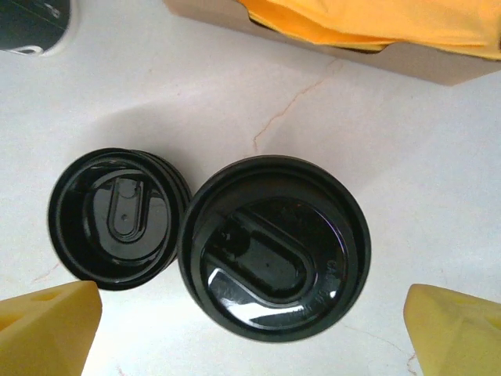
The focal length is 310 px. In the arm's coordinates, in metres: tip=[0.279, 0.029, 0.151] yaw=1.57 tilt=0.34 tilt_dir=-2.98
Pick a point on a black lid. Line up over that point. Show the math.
Black lid: at (274, 247)
Going straight down, the gripper lands at: (257, 259)
Offset right in the picture ≈ 0.007 m
Offset up in the picture ≈ 0.006 m
Picture right, in the arm's axes = (cos(yaw), sin(yaw)) = (cos(1.57), sin(1.57)) = (0.001, 1.000)
Picture up, in the arm's axes = (-sin(yaw), cos(yaw)) = (-1.000, 0.001)
Move = offset right × picture right + offset up × picture up = 0.007 × (0.001, 1.000) + 0.006 × (-1.000, 0.001) = (-0.006, 0.007) m
Target = tip + move = (0.279, 0.029) + (-0.006, 0.007) = (0.273, 0.036) m
Distance to move = √((-0.006)² + 0.007²) = 0.009 m
Already lined up (within 0.02 m)? 0.009 < 0.02, so yes
